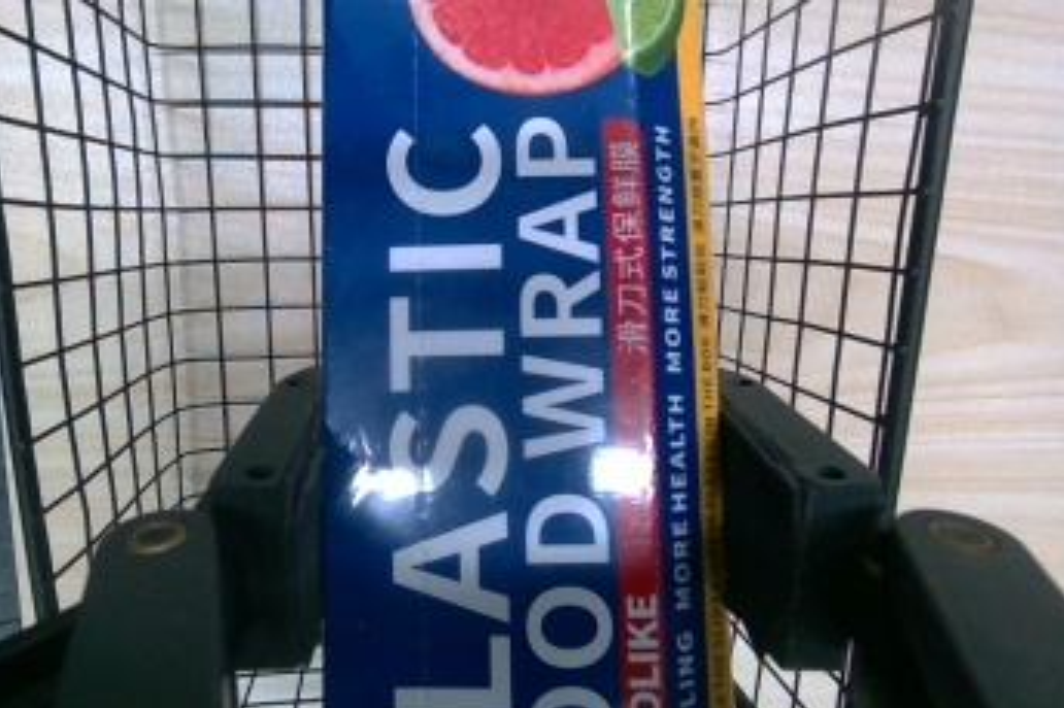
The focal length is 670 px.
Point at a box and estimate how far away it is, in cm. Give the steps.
Pixel: (530, 619)
Edge pixels: (326, 371), (716, 371)
Apparent size = 716 - 326 = 390 px
Real size ≈ 4.6 cm
Depth = focal length · real size / apparent size = 670 · 4.6 / 390 = 7.9 cm
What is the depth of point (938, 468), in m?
0.21
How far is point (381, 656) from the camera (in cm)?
7.7
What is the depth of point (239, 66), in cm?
16.7
